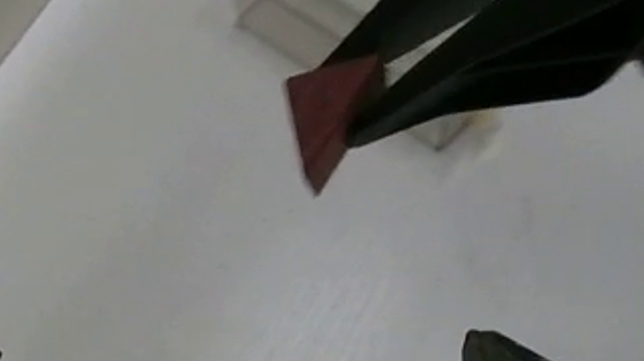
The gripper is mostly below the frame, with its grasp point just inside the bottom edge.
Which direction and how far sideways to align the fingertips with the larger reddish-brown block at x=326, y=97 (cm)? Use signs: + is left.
-2.5

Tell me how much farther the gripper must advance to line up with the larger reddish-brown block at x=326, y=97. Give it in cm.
8.7

